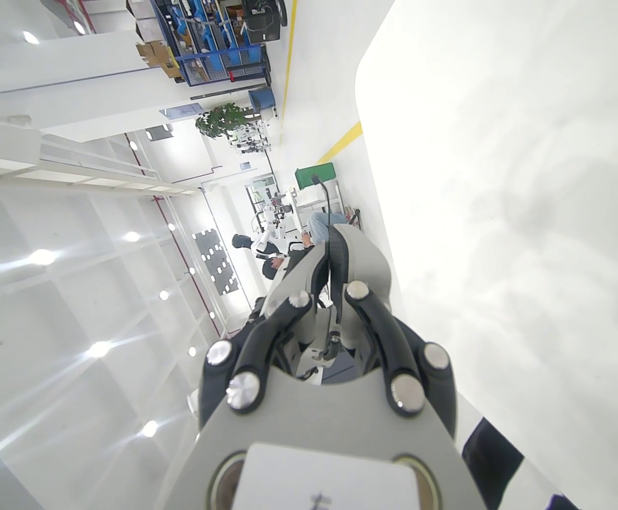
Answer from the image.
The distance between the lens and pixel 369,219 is 216cm.
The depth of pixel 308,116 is 296cm.
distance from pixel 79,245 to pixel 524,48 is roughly 693cm
